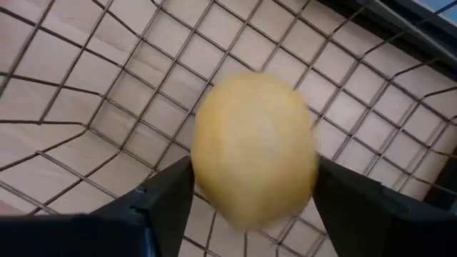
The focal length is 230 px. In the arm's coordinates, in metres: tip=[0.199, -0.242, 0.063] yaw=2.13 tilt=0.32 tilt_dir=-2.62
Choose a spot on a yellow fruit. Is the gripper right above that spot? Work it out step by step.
Yellow fruit: at (253, 146)
Going straight down, the gripper lands at: (250, 167)
Gap right in the picture ≈ -0.001 m
Gap up in the picture ≈ 0.013 m
Picture right, in the arm's axes = (cos(yaw), sin(yaw)) = (cos(2.13), sin(2.13)) = (-0.531, 0.848)
Picture up, in the arm's axes = (-sin(yaw), cos(yaw)) = (-0.848, -0.531)
Move = gap right × picture right + gap up × picture up = -0.001 × (-0.531, 0.848) + 0.013 × (-0.848, -0.531) = (-0.010, -0.008) m
New position = tip + move = (0.199, -0.242) + (-0.010, -0.008) = (0.189, -0.250) m
Length of the move = √((-0.010)² + (-0.008)²) = 0.013 m
Lined up (within 0.02 m)? 0.013 < 0.02, so yes
